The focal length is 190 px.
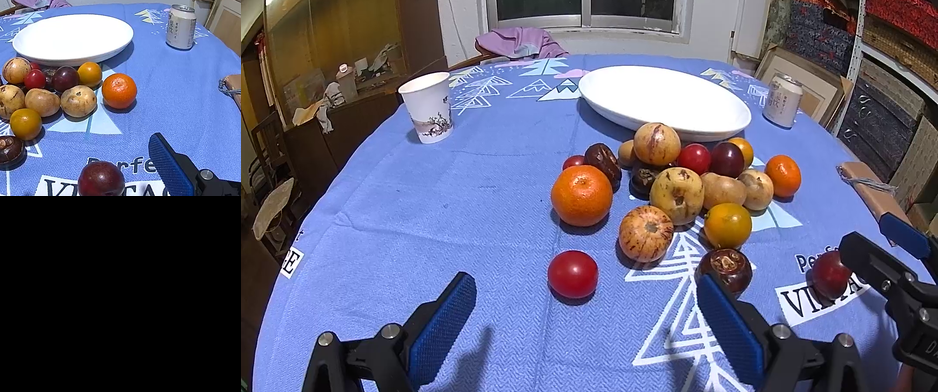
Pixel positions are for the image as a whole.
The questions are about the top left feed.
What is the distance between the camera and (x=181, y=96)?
0.909ft

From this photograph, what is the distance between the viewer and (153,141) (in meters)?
0.12

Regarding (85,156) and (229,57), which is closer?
(85,156)

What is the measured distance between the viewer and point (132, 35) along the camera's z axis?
1.177ft

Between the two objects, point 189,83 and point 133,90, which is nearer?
point 133,90

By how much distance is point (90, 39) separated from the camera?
406 mm

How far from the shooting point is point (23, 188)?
150 mm

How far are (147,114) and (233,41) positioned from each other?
1.21 m

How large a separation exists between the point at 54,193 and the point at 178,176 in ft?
0.41

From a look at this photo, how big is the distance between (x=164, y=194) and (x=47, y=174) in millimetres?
116

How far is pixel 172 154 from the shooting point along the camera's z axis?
0.09 meters

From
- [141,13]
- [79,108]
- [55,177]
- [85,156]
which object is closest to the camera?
[55,177]

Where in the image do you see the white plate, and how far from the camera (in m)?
[73,39], 0.408 m

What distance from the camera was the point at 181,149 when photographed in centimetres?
20.4

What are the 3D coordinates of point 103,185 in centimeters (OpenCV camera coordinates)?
(-1.0, 6.8, 13.6)

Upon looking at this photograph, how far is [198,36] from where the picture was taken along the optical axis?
1.472 feet

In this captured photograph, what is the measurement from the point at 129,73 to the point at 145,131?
0.417 feet

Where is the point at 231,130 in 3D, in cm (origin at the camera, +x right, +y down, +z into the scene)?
(15.7, 4.7, 22.7)
